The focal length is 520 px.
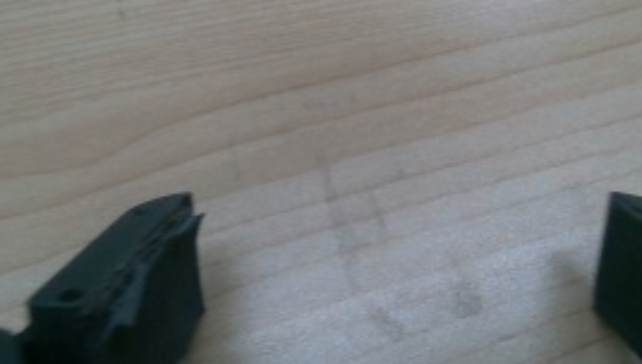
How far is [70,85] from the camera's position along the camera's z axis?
0.137m

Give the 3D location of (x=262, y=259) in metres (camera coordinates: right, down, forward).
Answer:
(-0.013, 0.017, 0.115)

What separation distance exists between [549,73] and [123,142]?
0.356 feet

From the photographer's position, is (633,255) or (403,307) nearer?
(633,255)

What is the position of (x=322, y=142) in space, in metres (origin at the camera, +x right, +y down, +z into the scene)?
(0.000, -0.010, 0.127)

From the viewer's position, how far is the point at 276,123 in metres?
0.129

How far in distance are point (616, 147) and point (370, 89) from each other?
0.061 meters

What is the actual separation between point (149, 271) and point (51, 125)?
77 millimetres

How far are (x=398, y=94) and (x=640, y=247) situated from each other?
0.225 ft

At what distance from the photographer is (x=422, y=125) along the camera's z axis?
0.127 m

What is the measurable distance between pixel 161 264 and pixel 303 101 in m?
0.066

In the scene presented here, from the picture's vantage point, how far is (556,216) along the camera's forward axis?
115 mm

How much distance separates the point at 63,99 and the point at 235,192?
5.3cm

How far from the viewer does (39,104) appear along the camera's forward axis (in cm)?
13.5

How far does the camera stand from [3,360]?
0.196ft

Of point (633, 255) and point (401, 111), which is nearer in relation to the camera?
point (633, 255)

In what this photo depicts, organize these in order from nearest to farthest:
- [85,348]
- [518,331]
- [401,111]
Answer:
[85,348]
[518,331]
[401,111]

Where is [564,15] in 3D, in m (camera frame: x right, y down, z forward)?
(0.066, -0.045, 0.140)

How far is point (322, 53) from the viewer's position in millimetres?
138

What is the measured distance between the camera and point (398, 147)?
125 millimetres

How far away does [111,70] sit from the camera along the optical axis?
0.454 feet

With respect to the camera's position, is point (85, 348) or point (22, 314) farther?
point (22, 314)

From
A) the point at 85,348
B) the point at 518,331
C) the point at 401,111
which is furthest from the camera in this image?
the point at 401,111
